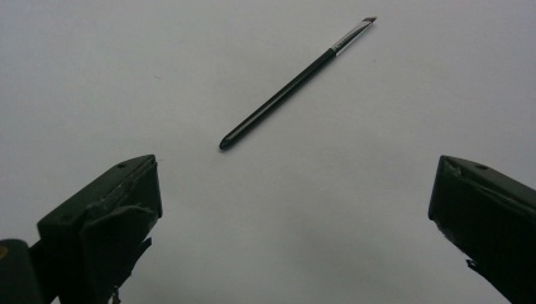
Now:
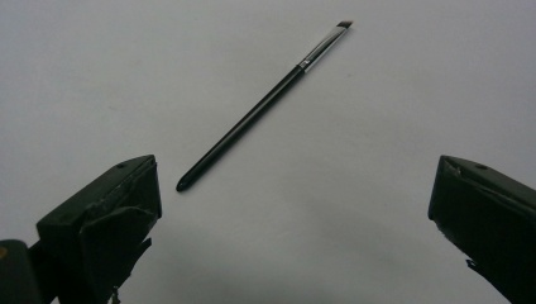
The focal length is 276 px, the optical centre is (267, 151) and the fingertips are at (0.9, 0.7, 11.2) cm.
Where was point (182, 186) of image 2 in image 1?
[224, 146]
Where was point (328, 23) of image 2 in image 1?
[354, 18]
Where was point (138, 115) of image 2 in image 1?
[182, 85]
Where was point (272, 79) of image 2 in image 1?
[306, 60]
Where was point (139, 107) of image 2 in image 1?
[183, 77]
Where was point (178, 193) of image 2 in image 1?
[220, 151]
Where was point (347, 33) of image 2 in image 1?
[371, 26]
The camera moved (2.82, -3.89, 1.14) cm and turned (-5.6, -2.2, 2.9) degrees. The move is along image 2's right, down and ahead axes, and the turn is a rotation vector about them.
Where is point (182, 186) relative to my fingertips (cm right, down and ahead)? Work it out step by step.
Match in image 1: (224, 146)
Lens distortion: small
With the camera's turn undone = (224, 146) rotated by (5.6, 2.2, -2.9) degrees = (234, 121)
Shift in y = 121 - 186 = -65 px
Pixels from centre = 121 - 151 = -30 px
Depth = (focal length * move down - pixels from centre * move ahead) / shift = (276 * (-3.89) - (-30) * 1.14) / (-65) = (-1073.64 - (-34.2)) / (-65) = -1039.44 / (-65) = 16.0 cm
Right of the camera = (x - centre x) * depth / focal length = (182 - 267) * 16.0 / 276 = -4.9 cm
Down from the camera = (y - centre y) * depth / focal length = (186 - 151) * 16.0 / 276 = 2.0 cm
Offset = (right, down, depth) - fingertips = (-4.9, 2.0, 16.0) - (0.9, 0.7, 11.2) = (-5.8, 1.3, 4.8) cm
Between the fingers? no
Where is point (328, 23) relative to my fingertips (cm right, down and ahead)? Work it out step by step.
Match in image 1: (354, 18)
Lens distortion: small
With the camera's turn undone = (354, 18) rotated by (5.6, 2.2, -2.9) degrees = (363, -24)
Shift in y = -24 - 23 = -47 px
Pixels from centre = -24 - 151 = -175 px
Depth = (focal length * move down - pixels from centre * move ahead) / shift = (276 * (-3.89) - (-175) * 1.14) / (-47) = (-1073.64 - (-199.5)) / (-47) = -874.14 / (-47) = 18.6 cm
Right of the camera = (x - centre x) * depth / focal length = (328 - 267) * 18.6 / 276 = 4.1 cm
Down from the camera = (y - centre y) * depth / focal length = (23 - 151) * 18.6 / 276 = -8.6 cm
Offset = (right, down, depth) - fingertips = (4.1, -8.6, 18.6) - (0.9, 0.7, 11.2) = (3.2, -9.3, 7.4) cm
Between the fingers? no
